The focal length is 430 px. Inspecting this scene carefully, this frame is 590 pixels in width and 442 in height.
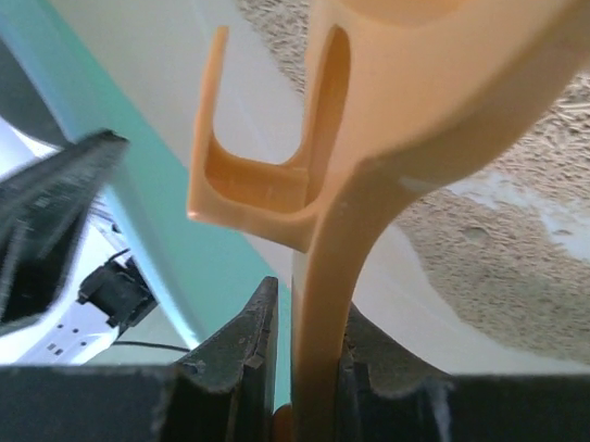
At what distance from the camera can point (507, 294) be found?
0.276 m

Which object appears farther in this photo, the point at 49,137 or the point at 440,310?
the point at 49,137

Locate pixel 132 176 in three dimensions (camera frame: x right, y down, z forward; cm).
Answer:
(-7.2, -1.9, 18.9)

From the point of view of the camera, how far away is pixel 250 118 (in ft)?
0.904

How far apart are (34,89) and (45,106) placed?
0.022 m

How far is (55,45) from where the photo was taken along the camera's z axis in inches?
6.29

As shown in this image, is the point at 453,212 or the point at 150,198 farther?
the point at 453,212

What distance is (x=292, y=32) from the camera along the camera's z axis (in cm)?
20.6

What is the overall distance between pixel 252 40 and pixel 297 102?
1.57 inches

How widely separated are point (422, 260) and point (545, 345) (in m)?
0.106

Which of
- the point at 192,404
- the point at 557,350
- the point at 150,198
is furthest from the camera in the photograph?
the point at 557,350

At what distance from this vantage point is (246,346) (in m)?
0.085

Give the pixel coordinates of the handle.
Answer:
(435, 95)

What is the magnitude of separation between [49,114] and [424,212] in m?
0.377

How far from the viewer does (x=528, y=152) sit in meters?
0.189

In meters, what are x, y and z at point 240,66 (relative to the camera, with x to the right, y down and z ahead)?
(-0.031, -0.088, 0.245)

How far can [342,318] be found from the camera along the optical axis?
0.257ft

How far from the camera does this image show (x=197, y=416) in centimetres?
3.9
